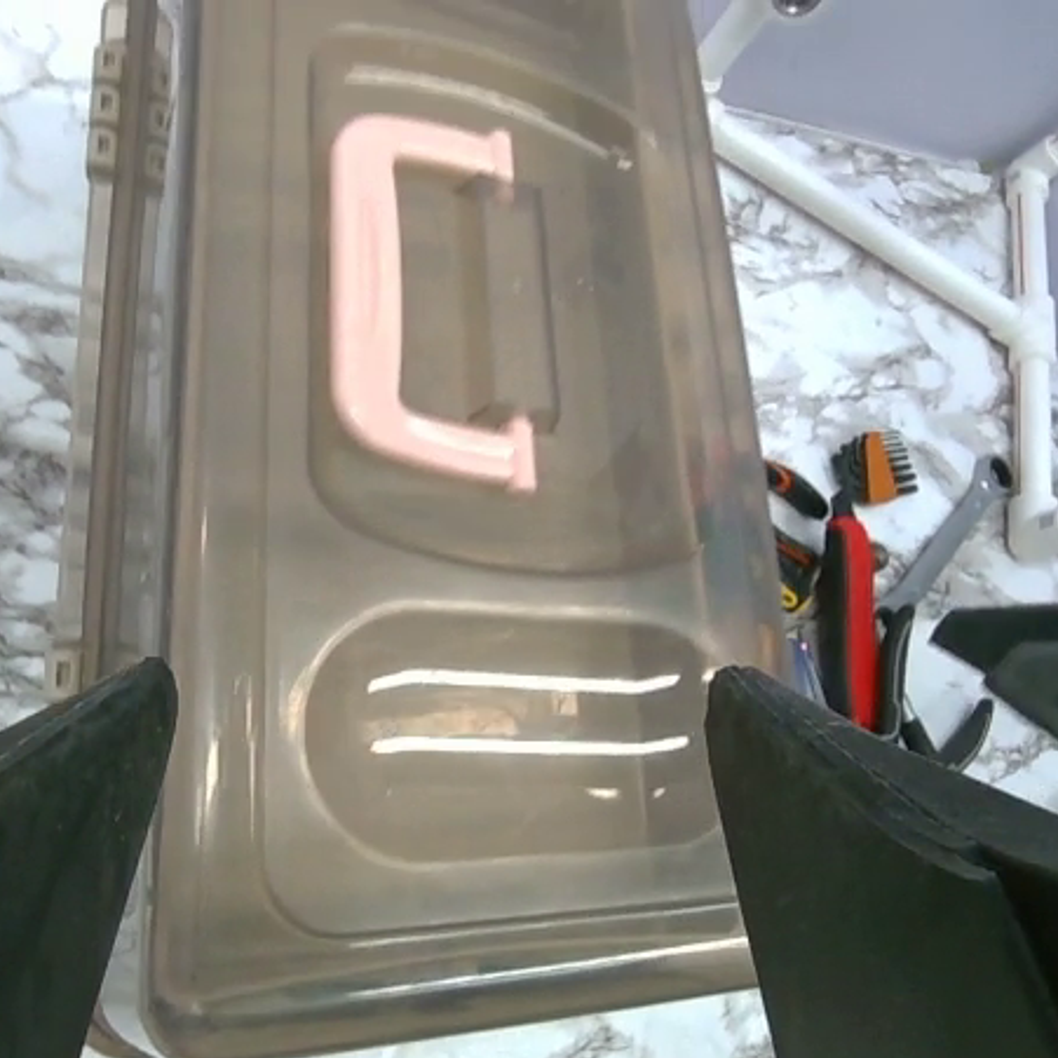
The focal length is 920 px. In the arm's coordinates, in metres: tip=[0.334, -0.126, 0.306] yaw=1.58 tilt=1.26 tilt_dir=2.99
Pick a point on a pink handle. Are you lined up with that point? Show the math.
Pink handle: pixel (374, 141)
Spot straight below the gripper: (317, 755)
Offset right in the picture ~ 0.005 m
Offset up in the picture ~ 0.177 m
Picture right, in the arm's axes = (cos(yaw), sin(yaw)) = (cos(1.58), sin(1.58)) = (-0.009, 1.000)
Picture up, in the arm's axes = (-sin(yaw), cos(yaw)) = (-1.000, -0.009)
Move = offset right * picture right + offset up * picture up = 0.005 * (-0.009, 1.000) + 0.177 * (-1.000, -0.009) = (-0.177, 0.003) m
New position = tip + move = (0.334, -0.126) + (-0.177, 0.003) = (0.157, -0.123) m
Length of the move = sqrt((-0.177)**2 + 0.003**2) = 0.177 m
Lined up (within 0.02 m)? 0.177 >= 0.02, so no
